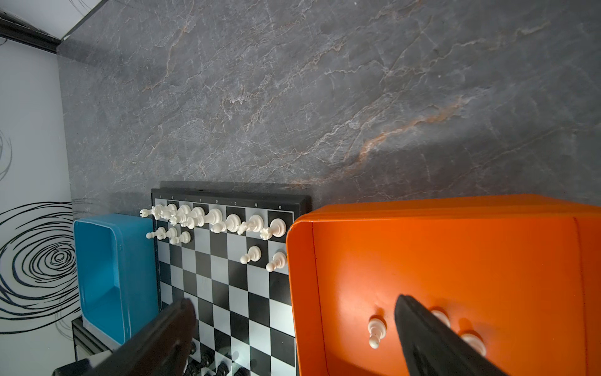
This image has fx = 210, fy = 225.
If the orange tray seen at <497, 259> were picked up and set down at the shallow blue plastic tray seen at <120, 234>, it would have traveled across the image to the left.
versus the shallow blue plastic tray seen at <120, 234>, the orange tray seen at <497, 259> in camera depth: closer
